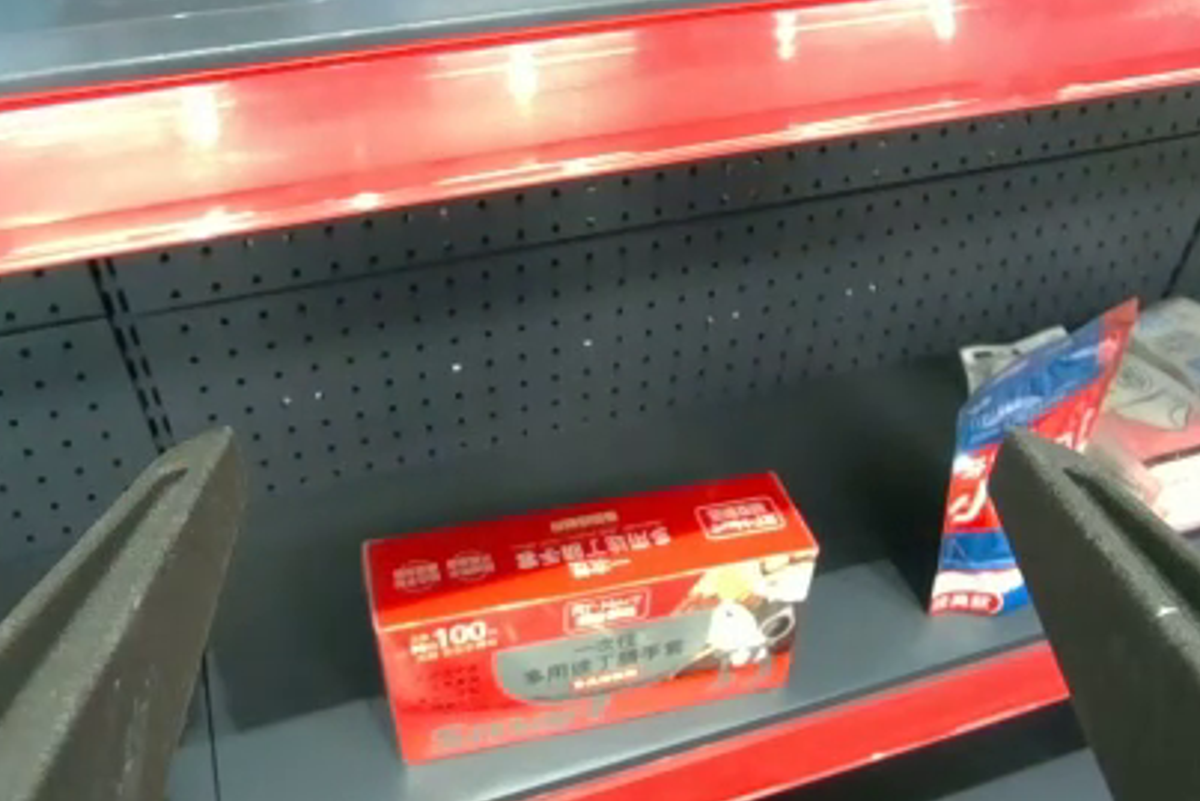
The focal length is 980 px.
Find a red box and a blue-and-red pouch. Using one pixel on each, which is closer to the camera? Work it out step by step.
Red box: pixel (573, 617), depth ≈ 51.5 cm
Blue-and-red pouch: pixel (1043, 394), depth ≈ 57.3 cm
Depths: 51.5 < 57.3
Closer to the camera: red box
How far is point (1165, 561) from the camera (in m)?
0.10
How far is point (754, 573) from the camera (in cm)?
52.6
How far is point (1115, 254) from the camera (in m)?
0.84
